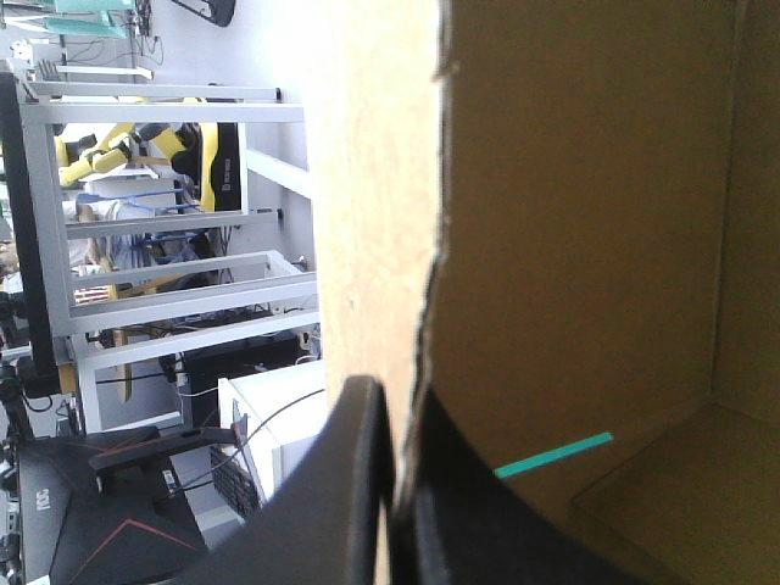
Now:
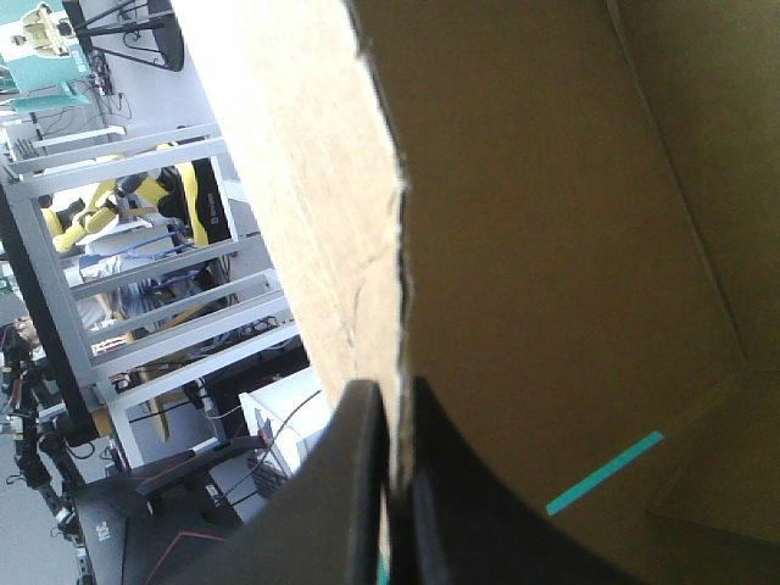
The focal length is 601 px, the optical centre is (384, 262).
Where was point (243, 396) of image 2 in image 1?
[222, 382]
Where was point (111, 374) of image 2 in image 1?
[89, 330]
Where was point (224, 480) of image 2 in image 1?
[184, 470]
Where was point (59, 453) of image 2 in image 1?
[14, 402]
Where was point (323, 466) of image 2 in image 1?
on the gripper
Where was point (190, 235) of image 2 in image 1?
[198, 197]
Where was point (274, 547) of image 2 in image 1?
on the gripper
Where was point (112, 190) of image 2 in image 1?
[129, 133]
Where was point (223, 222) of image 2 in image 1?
[236, 191]
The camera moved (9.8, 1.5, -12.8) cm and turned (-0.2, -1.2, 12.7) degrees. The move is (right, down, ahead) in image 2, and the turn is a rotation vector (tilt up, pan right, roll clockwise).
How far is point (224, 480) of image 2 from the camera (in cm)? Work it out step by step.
Same point in image 1: (184, 470)
Lens distortion: small
Corrected for the turn = (184, 470) rotated by (0.2, 1.2, -12.7) degrees = (248, 504)
Parallax in x = 248 - 224 = 24 px
Pixels from centre = 248 - 384 = -136 px
Depth = (focal length × move right - pixels from centre × move ahead) / parallax = (601 × 9.8 - (-136) × (-12.8)) / 24 = (5889.8 - 1740.8) / 24 = 4149 / 24 = 172.9 cm
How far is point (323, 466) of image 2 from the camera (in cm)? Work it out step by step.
Same point in image 1: it moves with the camera, so can't triangulate
Depth by eye ≈ 8.4 cm
